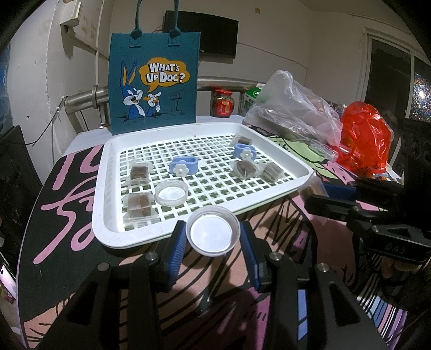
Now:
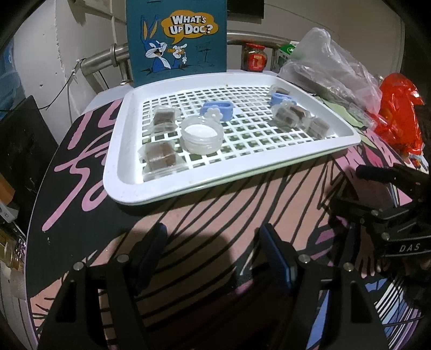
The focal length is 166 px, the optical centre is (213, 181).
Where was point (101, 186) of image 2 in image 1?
[88, 229]
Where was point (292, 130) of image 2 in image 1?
[251, 178]
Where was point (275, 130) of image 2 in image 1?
[235, 180]
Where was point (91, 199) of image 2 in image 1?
[79, 241]
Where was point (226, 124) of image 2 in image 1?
[192, 177]
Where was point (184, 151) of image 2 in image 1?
[156, 203]
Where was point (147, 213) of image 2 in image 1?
[129, 255]
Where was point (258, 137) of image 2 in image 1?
[219, 188]
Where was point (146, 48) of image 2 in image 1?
[124, 94]
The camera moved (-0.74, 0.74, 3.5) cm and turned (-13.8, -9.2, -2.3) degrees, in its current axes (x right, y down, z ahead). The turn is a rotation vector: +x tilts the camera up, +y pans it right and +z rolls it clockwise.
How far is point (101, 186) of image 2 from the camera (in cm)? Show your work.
Same point in image 1: (88, 229)
Lens distortion: too large to triangulate
Estimated depth ≈ 15.0 cm
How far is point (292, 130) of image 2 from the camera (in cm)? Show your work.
Same point in image 1: (251, 178)
Lens distortion: too large to triangulate
Estimated depth ≈ 19.5 cm
